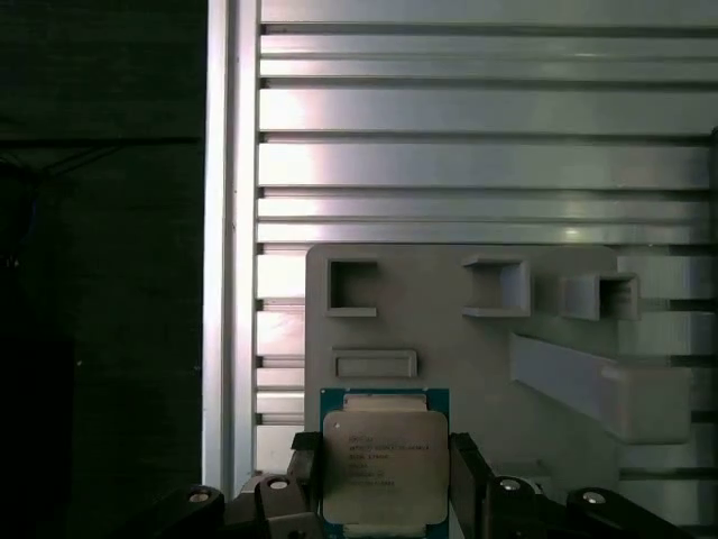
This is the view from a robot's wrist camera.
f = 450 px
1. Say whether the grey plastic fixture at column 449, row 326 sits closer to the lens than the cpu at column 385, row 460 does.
no
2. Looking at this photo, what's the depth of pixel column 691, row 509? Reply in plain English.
Pixel column 691, row 509 lies at roughly 31.0 centimetres from the camera.
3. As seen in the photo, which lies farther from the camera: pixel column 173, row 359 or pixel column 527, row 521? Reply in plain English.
Of pixel column 173, row 359 and pixel column 527, row 521, the camera is farther from pixel column 173, row 359.
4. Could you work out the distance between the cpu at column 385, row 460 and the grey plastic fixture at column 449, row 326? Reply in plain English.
A string stretched from the cpu at column 385, row 460 to the grey plastic fixture at column 449, row 326 would measure 16.9 centimetres.
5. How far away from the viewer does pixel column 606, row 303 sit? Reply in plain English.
The camera's distance to pixel column 606, row 303 comes out to 29.4 centimetres.
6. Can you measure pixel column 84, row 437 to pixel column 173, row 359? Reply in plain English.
Going straight from pixel column 84, row 437 to pixel column 173, row 359 covers 29.9 centimetres.
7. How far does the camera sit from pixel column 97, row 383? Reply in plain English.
Seen from the camera, pixel column 97, row 383 lies at a depth of 113.0 centimetres.
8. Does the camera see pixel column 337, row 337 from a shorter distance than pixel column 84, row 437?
yes
